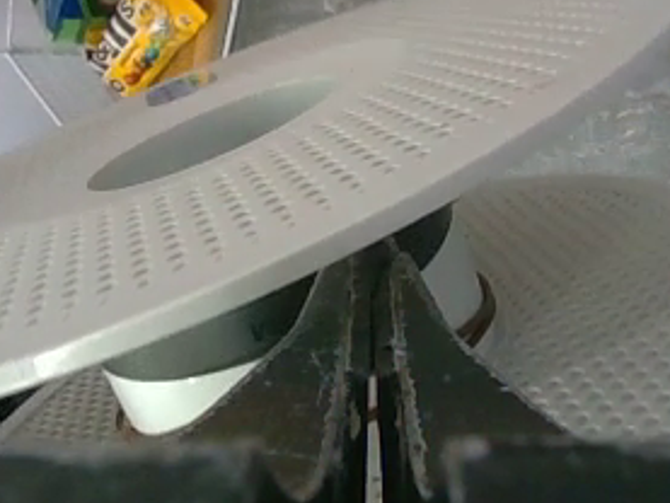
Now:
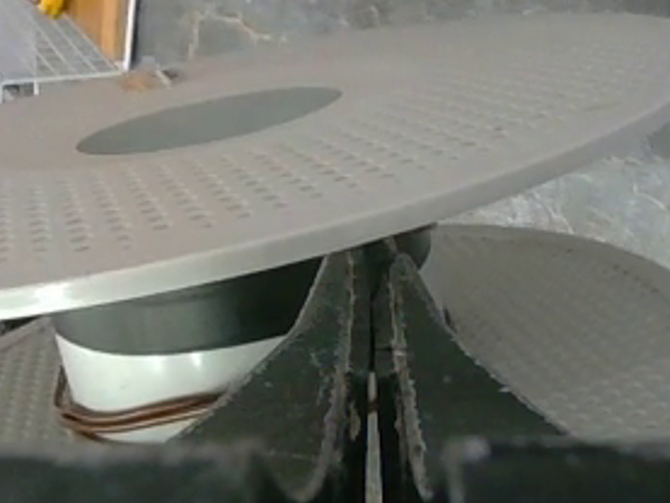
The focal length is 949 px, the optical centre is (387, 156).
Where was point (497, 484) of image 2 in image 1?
on the gripper
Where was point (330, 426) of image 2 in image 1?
on the gripper
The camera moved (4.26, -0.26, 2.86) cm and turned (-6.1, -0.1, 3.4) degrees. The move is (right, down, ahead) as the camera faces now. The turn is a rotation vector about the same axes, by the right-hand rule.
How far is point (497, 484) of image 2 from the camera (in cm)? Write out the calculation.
Same point in image 1: it moves with the camera, so can't triangulate
Estimated depth ≈ 3.4 cm
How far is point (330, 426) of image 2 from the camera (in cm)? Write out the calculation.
Same point in image 1: it moves with the camera, so can't triangulate
Estimated depth ≈ 8.2 cm
